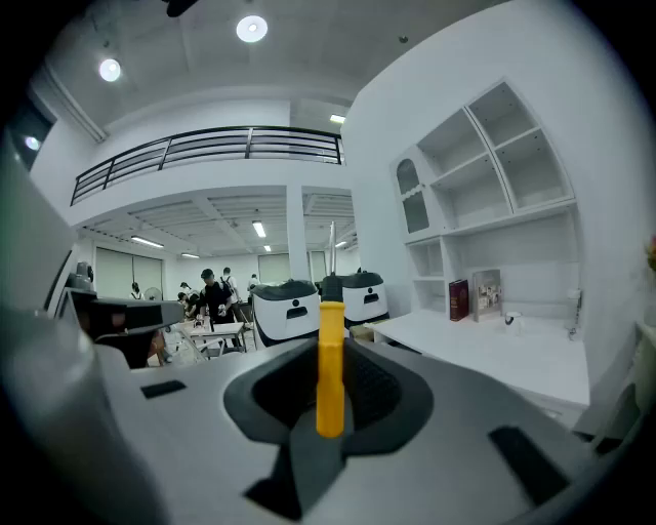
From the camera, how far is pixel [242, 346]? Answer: 2.04 metres
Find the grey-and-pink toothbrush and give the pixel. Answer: not in view
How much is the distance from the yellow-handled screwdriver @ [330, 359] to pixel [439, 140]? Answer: 1.30 metres
